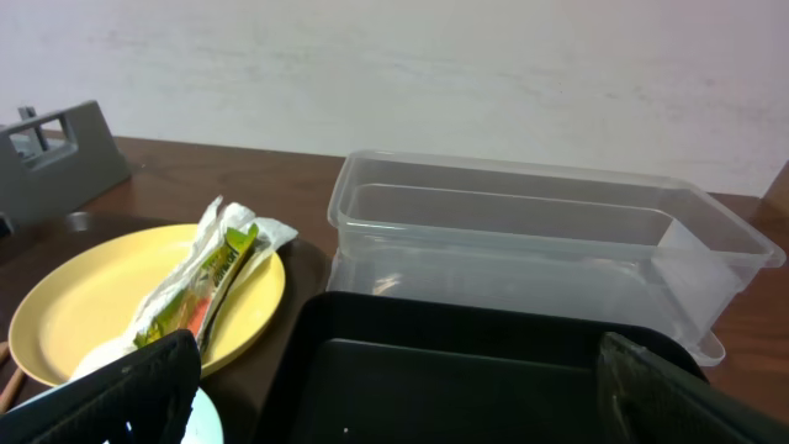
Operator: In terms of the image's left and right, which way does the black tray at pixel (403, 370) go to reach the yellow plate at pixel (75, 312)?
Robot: left
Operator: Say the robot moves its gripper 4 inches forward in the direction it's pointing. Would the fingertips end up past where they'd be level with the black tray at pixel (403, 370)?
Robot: No
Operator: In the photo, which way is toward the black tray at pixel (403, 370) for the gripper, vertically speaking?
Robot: down
